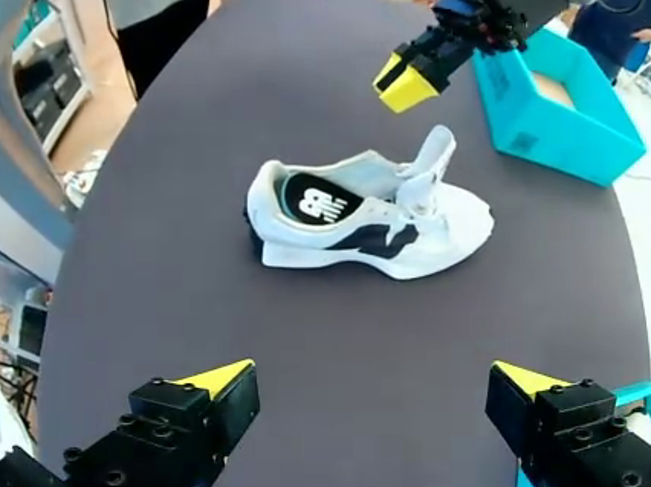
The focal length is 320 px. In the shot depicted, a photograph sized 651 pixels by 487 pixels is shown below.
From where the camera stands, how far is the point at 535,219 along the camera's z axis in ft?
1.394

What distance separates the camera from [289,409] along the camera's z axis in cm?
30.5

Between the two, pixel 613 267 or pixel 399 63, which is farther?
pixel 613 267

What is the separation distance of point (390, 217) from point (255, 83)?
378mm

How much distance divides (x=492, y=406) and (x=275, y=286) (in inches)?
11.62

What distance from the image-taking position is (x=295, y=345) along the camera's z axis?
33.5cm

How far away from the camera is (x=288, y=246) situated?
340 millimetres

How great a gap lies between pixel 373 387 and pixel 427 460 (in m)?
0.108

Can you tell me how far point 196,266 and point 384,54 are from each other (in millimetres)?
534

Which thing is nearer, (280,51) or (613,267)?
(613,267)

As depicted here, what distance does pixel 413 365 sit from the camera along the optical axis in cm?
33.1

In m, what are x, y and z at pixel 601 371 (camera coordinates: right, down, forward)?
(0.405, 0.196, 0.321)

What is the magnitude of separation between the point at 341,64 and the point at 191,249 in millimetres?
426

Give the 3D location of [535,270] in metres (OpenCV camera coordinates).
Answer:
(0.297, 0.039, 0.387)

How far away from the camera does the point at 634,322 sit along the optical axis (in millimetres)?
354

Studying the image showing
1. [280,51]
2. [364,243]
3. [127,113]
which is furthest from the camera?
[127,113]

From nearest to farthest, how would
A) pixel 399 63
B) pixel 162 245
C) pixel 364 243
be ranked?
pixel 399 63, pixel 364 243, pixel 162 245

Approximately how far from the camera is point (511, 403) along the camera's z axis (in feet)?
0.252

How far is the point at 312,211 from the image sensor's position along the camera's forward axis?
1.051 feet

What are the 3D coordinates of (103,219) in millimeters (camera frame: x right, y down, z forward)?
(-325, -36, 385)

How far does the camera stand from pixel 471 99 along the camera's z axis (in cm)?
53.1

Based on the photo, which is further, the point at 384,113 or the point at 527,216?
the point at 384,113

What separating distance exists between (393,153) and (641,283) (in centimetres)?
58.9
